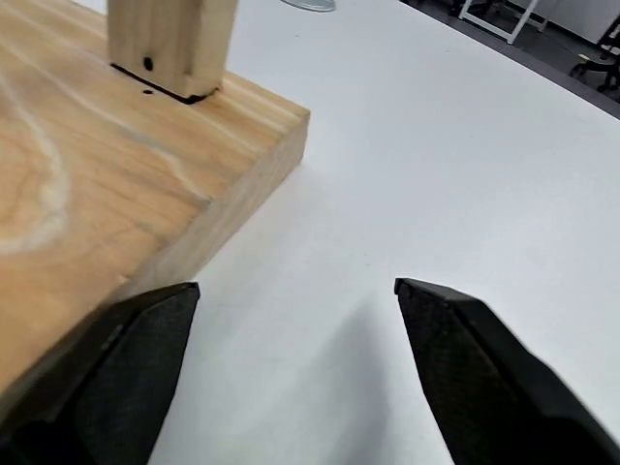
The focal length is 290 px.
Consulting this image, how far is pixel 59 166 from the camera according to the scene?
0.335 feet

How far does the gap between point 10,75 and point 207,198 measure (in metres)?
0.114

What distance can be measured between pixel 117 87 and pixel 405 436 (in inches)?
7.49

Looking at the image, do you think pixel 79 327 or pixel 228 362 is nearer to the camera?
pixel 79 327

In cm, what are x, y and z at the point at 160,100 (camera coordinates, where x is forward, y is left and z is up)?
(13.9, 6.9, 7.4)

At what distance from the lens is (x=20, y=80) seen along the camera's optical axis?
0.126m

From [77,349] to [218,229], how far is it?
0.069m

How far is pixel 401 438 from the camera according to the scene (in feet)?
0.326

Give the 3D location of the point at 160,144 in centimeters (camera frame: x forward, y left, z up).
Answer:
(12.0, 5.9, 4.5)

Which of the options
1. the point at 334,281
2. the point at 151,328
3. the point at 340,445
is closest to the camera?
the point at 151,328

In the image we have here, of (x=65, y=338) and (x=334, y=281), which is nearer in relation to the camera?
(x=65, y=338)

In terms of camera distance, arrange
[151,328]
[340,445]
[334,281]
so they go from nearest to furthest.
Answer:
[151,328] → [340,445] → [334,281]

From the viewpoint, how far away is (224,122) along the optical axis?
13.9 centimetres

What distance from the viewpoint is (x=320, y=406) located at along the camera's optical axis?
101 millimetres

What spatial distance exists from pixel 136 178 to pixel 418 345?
110mm

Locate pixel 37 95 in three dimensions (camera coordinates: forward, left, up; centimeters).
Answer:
(12.3, 11.4, 6.8)

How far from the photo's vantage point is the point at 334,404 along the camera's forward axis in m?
0.102

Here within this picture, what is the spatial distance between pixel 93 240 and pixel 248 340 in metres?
0.060

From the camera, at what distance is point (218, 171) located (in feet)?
0.386

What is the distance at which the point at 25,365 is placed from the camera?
0.070m

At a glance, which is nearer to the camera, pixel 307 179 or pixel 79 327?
pixel 79 327

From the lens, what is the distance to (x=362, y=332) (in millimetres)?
119

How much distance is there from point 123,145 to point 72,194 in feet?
0.099
